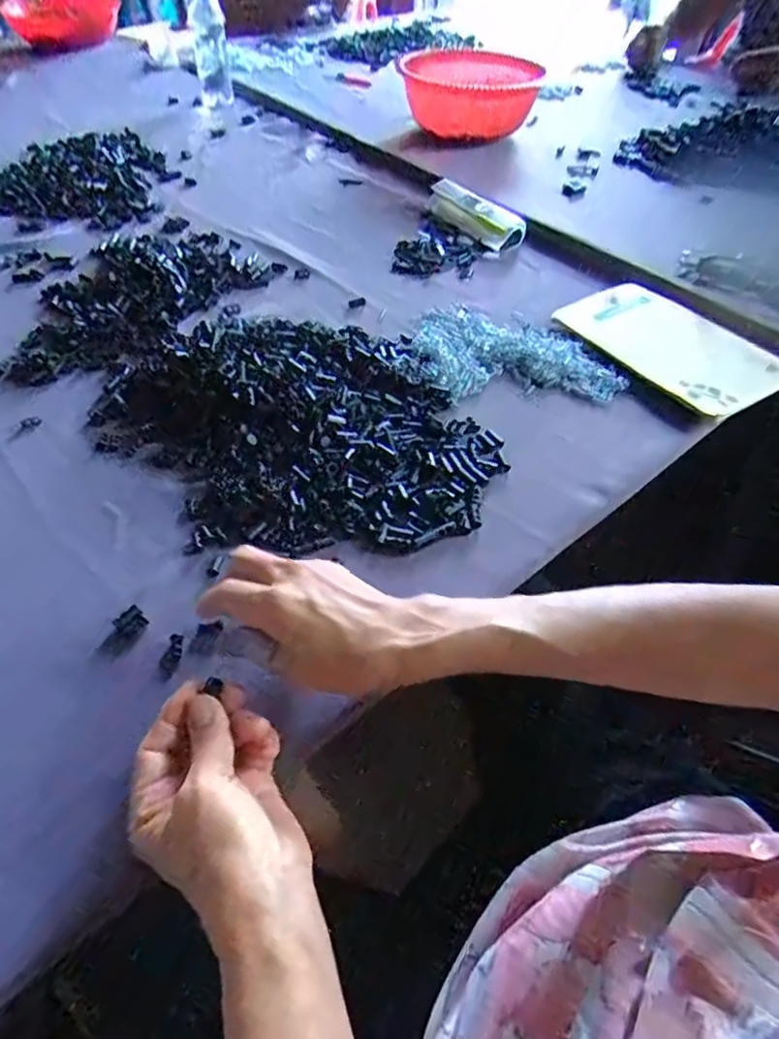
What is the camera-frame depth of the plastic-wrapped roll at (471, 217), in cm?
75.2
